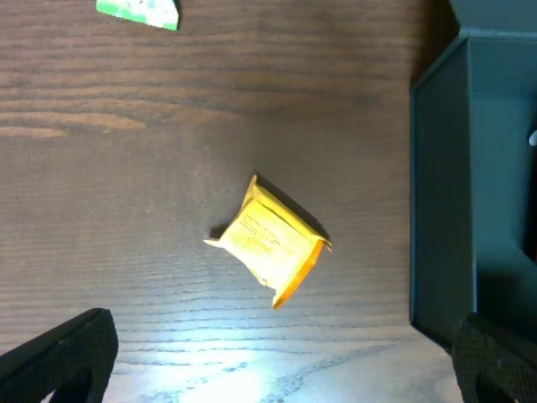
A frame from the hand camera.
Q1. The small yellow foil packet @ (269, 238) — how far ahead of the fingertips along the approach axis in inches?
A1. ~5.5 inches

Q2. Lateral shift needed to align the end effector with the small yellow foil packet @ (269, 238) in inches?
A2. 0.3 inches to the left

